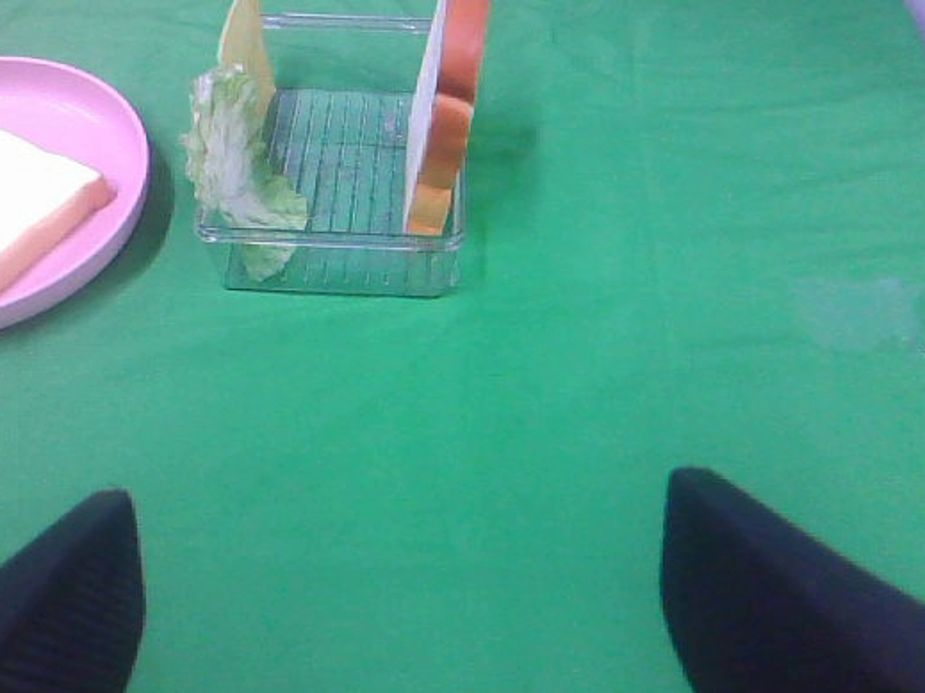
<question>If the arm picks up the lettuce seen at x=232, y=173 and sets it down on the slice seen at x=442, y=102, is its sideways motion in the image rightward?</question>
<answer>yes</answer>
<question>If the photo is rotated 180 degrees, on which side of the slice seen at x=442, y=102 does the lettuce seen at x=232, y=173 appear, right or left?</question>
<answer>right</answer>
